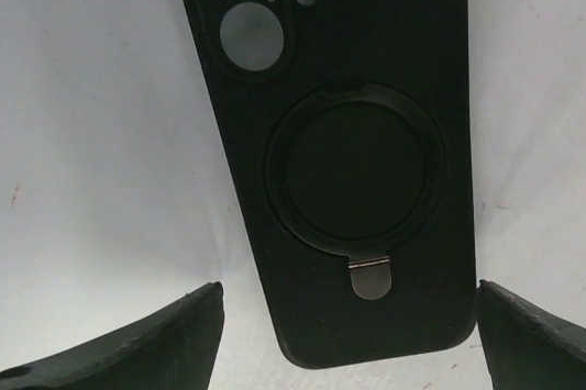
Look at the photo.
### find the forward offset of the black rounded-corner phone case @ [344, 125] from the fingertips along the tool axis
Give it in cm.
2.7 cm from the fingertips.

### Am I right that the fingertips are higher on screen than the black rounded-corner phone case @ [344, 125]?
No.

